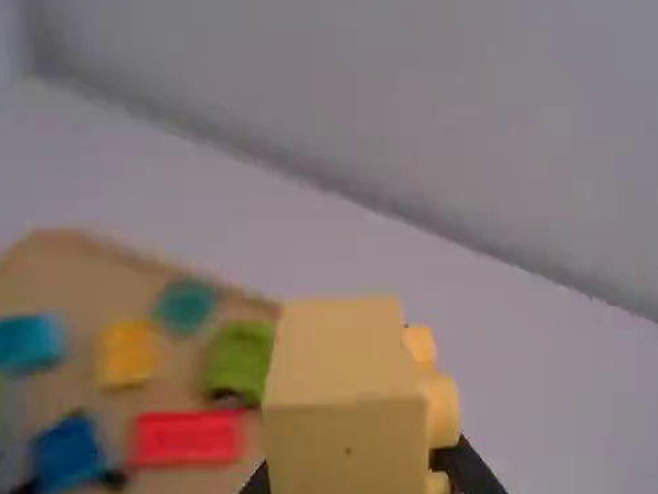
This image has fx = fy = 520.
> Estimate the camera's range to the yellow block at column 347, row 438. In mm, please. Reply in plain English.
The yellow block at column 347, row 438 appears at a camera distance of 63 mm.
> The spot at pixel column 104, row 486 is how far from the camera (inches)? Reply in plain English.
The distance between the lens and the spot at pixel column 104, row 486 is 12.0 in.
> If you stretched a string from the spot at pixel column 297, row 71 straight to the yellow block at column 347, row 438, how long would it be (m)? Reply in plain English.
The 3D distance between the spot at pixel column 297, row 71 and the yellow block at column 347, row 438 comes to 0.482 m.
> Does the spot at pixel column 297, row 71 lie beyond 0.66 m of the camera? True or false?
False
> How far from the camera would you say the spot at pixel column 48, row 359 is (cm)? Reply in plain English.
The spot at pixel column 48, row 359 has a depth from the camera of 33.6 cm.
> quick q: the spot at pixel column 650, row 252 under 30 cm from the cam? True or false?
False
